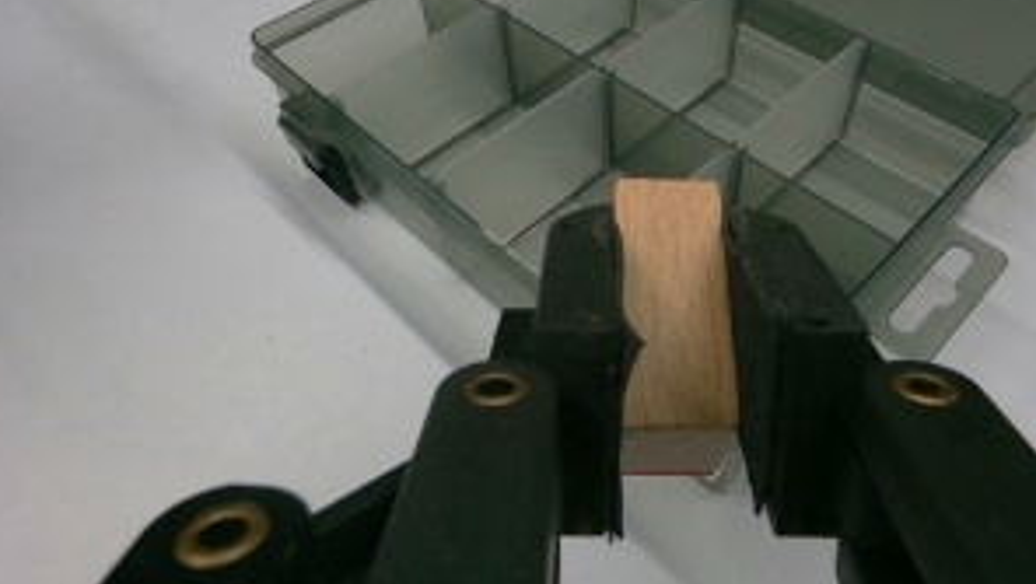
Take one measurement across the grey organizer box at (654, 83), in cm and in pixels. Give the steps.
Real size ≈ 23.2 cm
Edges: (253, 35), (1028, 129)
Apparent size = sqrt((1028 - 253)^2 + (129 - 35)^2) = 781 px
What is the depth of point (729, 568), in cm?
17.0
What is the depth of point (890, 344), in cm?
16.7
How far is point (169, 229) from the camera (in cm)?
24.1
